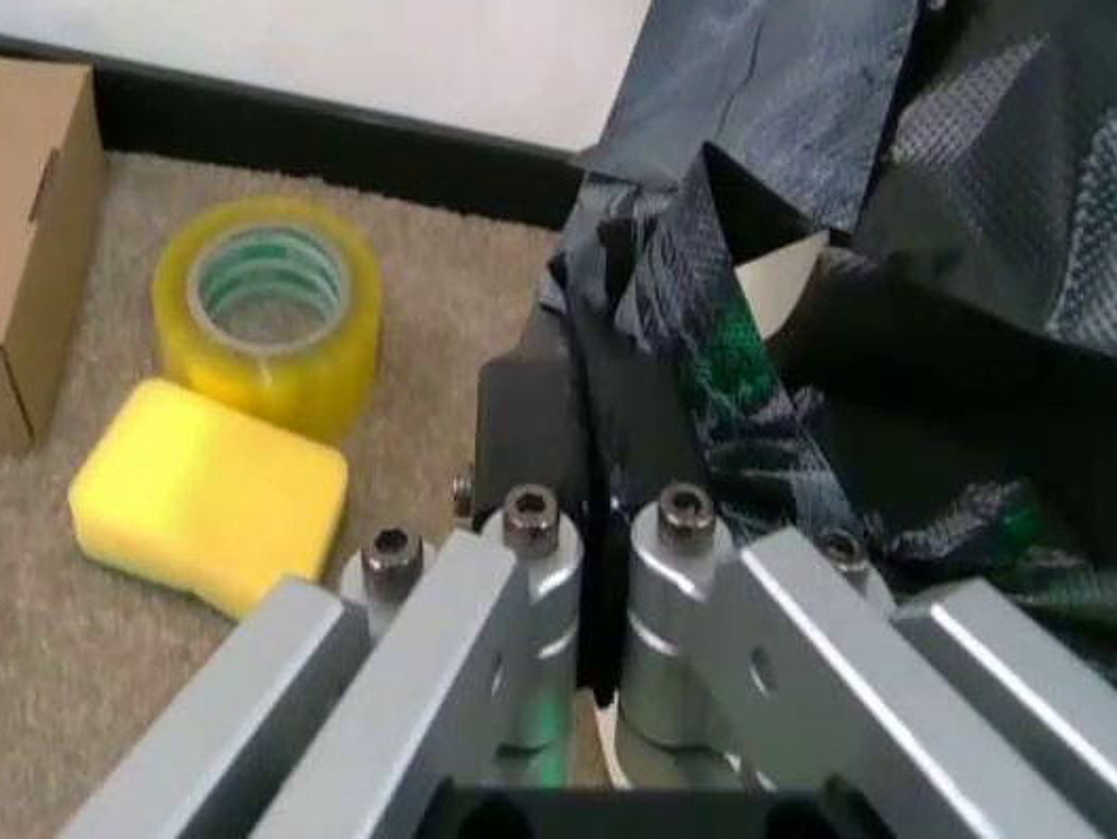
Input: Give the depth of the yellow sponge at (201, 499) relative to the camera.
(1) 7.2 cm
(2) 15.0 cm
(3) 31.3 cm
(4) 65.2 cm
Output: (3) 31.3 cm
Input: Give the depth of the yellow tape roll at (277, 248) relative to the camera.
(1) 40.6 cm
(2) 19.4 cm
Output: (1) 40.6 cm
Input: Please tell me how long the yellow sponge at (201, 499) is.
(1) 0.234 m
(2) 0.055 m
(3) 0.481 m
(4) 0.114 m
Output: (4) 0.114 m
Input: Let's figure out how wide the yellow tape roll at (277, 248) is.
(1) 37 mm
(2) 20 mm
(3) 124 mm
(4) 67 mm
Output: (3) 124 mm
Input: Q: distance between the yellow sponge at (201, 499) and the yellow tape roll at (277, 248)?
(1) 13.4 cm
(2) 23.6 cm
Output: (1) 13.4 cm
